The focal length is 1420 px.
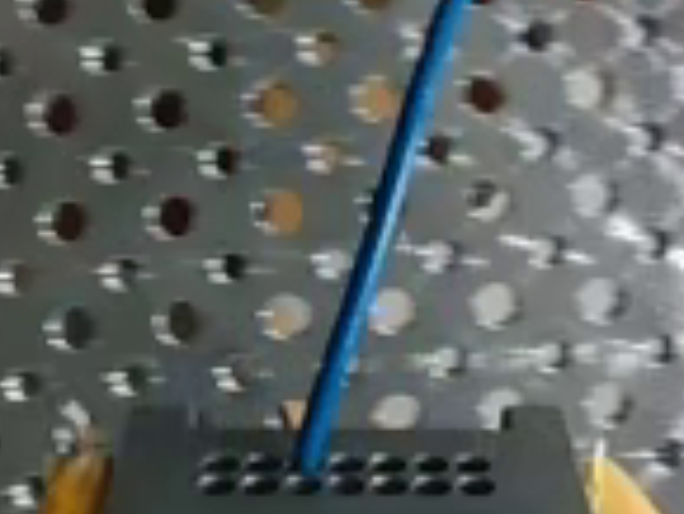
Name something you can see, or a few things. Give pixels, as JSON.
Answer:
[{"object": "connector", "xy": [351, 506]}]

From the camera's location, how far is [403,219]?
0.871 feet

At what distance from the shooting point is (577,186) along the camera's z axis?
0.877ft

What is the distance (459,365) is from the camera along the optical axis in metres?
0.267

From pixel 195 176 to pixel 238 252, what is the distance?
1.6 centimetres

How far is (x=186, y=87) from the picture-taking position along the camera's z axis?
0.264 metres

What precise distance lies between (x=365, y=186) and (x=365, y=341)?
0.029m

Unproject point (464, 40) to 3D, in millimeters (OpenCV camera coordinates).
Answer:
(23, -40, 266)

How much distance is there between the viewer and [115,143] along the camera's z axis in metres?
0.263

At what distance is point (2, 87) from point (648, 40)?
0.394 ft

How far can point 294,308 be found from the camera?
0.265 m

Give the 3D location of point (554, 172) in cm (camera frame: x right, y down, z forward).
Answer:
(4.0, -1.6, 26.7)

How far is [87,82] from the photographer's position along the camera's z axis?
0.862 feet

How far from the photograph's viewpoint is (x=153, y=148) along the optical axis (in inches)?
10.37

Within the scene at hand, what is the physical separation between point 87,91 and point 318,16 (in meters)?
0.045
